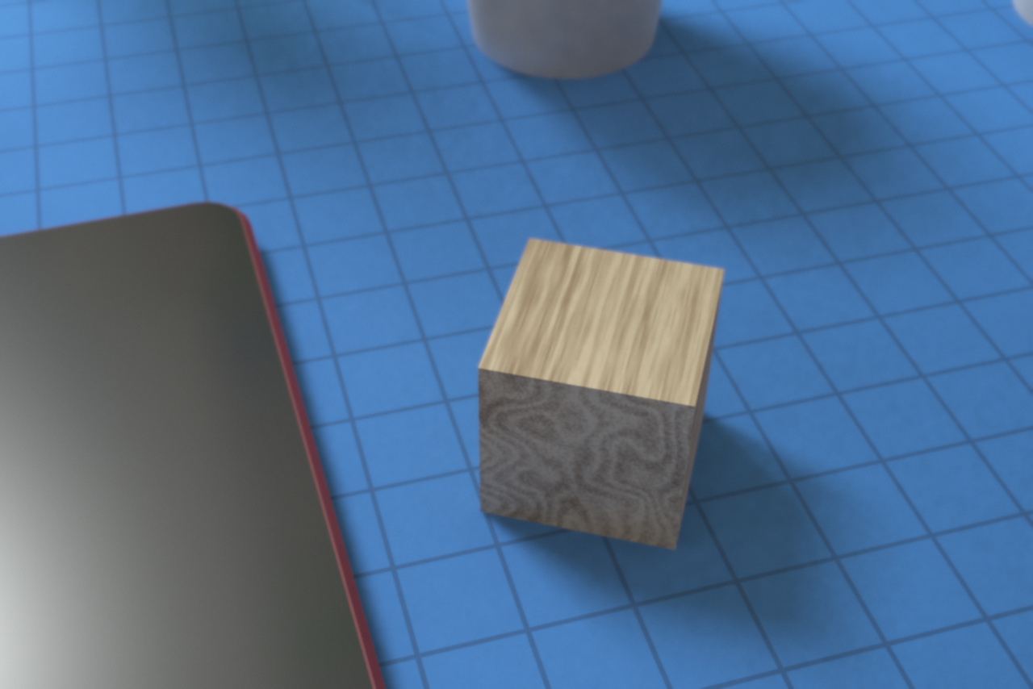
> What is the depth value of the cube located at x=596, y=391? Report lengths in m. Answer in JSON.
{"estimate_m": 0.212}
> How far away does the spot at x=261, y=563 sit from the point where this was shot? Report lengths in m. Answer in JSON.
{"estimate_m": 0.219}
> How far is the spot at x=170, y=157 located from the cube located at x=596, y=391? Report lengths in m. Answer in JSON.
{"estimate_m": 0.152}
> Estimate the distance between the camera and the spot at x=17, y=600. Report lengths in m. Answer in JSON.
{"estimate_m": 0.213}
> How much farther from the camera is the spot at x=96, y=223 than the spot at x=191, y=559? Report lengths in m. Answer in JSON.
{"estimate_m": 0.066}
> How far does the spot at x=657, y=19 lie from the point of view of this shot? Report lengths in m. Answer in JSON.
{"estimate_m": 0.355}
